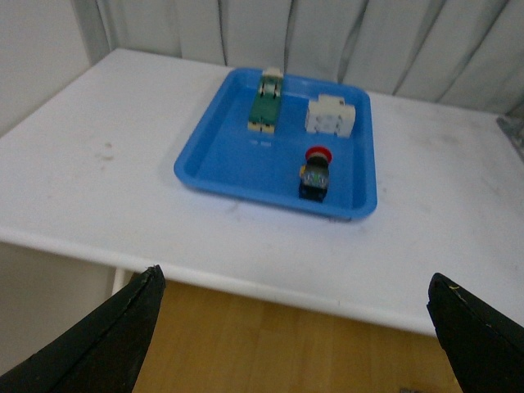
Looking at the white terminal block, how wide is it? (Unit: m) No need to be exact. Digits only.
0.07

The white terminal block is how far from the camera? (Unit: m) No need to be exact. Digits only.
0.52

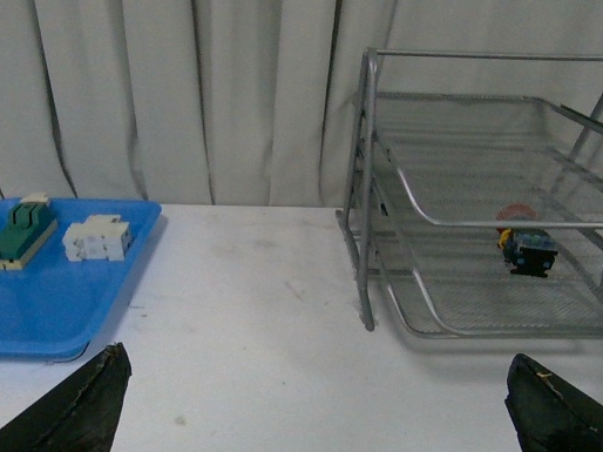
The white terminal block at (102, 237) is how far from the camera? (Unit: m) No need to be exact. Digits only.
0.59

